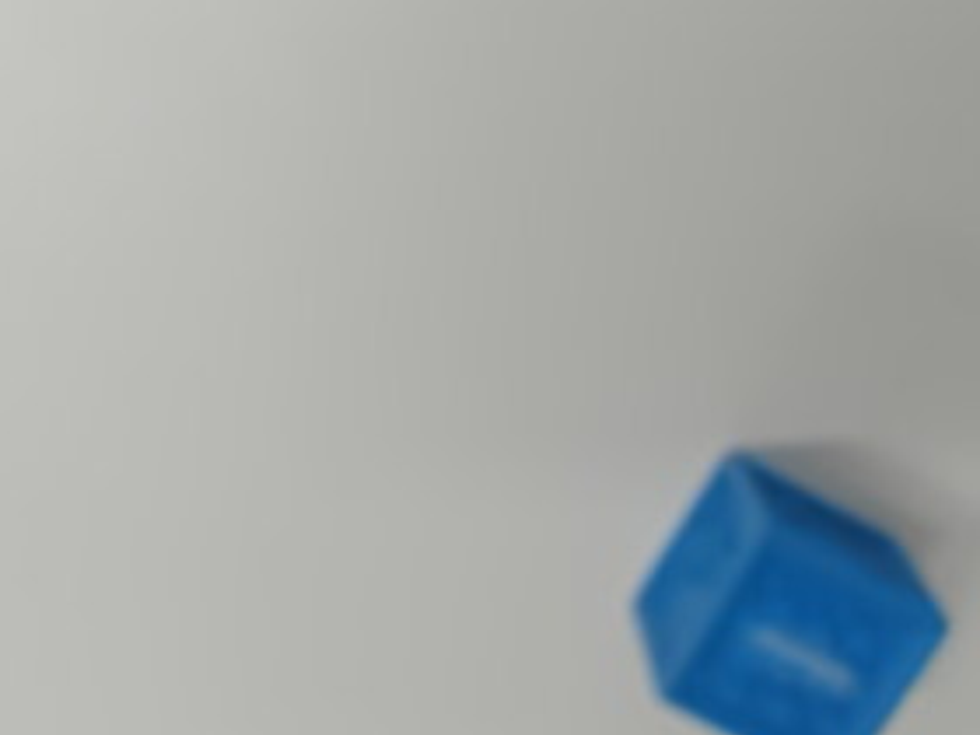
Q: Hey, can you tell me if the blue cube at (789, 617) is narrower than 3.2 centimetres? Reply YES or NO.
A: NO
Q: Would the blue cube at (789, 617) need to be nudged right or left to be horizontally centred in the image?
A: left
